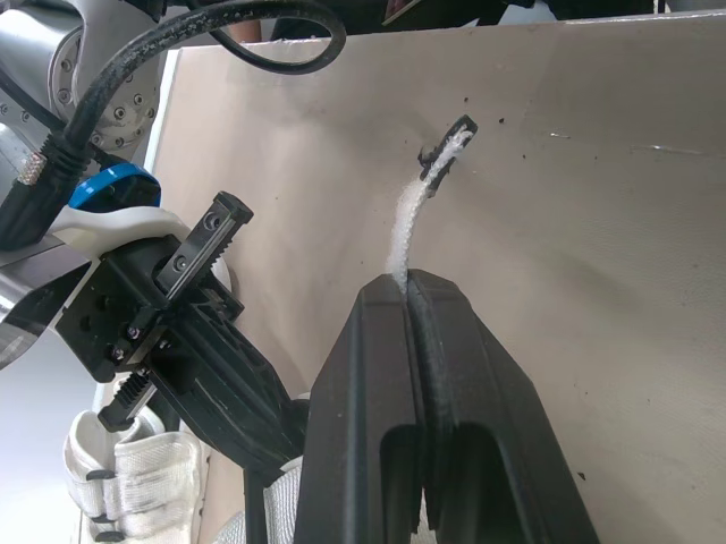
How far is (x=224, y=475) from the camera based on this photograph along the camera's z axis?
25.4 centimetres

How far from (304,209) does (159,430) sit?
0.173m

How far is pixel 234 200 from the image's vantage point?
16.1 centimetres

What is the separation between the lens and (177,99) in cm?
50.8

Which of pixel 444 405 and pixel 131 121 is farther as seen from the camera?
pixel 131 121

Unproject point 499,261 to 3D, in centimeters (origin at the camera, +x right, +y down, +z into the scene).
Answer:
(3.6, -0.1, 12.2)

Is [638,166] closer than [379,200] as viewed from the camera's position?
Yes

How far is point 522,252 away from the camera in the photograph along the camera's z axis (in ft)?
0.384

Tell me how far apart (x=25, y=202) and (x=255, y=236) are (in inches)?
6.17

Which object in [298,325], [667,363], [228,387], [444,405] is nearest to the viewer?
[444,405]

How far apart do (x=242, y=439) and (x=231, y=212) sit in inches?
3.09

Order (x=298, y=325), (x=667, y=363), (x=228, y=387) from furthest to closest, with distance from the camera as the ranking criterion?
(x=298, y=325) > (x=228, y=387) > (x=667, y=363)

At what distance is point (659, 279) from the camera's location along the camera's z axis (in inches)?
3.54

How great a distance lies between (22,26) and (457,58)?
0.588 feet

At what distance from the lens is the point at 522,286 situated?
11.5 cm

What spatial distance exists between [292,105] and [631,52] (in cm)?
19.3

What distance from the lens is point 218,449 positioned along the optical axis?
154mm

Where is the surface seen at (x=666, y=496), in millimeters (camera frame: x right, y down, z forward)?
(56, 44, 83)

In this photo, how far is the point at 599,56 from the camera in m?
0.109

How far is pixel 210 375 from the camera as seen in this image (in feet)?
0.524

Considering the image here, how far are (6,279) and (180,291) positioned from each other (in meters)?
0.056

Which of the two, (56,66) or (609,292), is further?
(56,66)

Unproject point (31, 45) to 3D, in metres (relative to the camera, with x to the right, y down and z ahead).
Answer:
(-0.138, -0.090, 0.183)
